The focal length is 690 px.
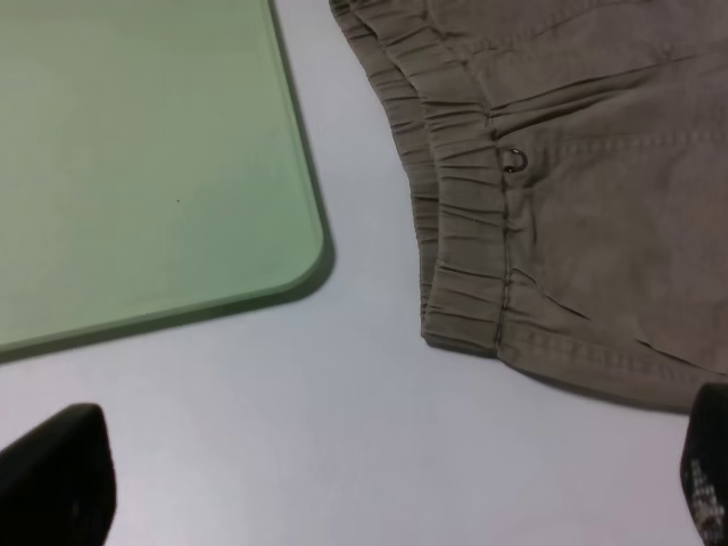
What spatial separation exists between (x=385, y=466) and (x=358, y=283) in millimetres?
108

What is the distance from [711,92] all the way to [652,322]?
0.17m

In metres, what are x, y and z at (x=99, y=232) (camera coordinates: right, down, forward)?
(-0.163, -0.023, 0.431)

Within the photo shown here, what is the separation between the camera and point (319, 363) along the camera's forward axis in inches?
14.92

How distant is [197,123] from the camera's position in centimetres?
47.7

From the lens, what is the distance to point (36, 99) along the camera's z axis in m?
0.50

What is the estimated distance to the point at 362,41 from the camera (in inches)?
18.91

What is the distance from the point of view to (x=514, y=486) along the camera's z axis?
33.9cm

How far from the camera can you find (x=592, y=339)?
36.7 centimetres

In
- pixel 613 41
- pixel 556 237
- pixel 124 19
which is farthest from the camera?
pixel 124 19

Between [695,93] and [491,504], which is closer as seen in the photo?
[491,504]

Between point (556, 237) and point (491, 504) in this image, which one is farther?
point (556, 237)

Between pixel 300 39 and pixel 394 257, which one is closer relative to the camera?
pixel 394 257

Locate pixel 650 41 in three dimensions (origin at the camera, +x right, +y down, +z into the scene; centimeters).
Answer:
(19.1, -15.1, 46.4)

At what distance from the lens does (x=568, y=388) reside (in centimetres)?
36.5

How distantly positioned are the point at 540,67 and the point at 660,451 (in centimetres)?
24.7

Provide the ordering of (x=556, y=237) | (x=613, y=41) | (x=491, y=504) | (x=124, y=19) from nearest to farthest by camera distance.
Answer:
(x=491, y=504) → (x=556, y=237) → (x=613, y=41) → (x=124, y=19)

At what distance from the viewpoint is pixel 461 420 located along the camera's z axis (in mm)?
358

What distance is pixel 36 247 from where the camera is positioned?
0.43 m

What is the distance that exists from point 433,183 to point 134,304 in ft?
0.62

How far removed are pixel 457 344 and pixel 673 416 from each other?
0.11 metres

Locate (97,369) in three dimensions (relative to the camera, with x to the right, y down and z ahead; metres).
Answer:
(-0.146, 0.055, 0.384)

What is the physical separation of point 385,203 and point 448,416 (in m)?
0.14
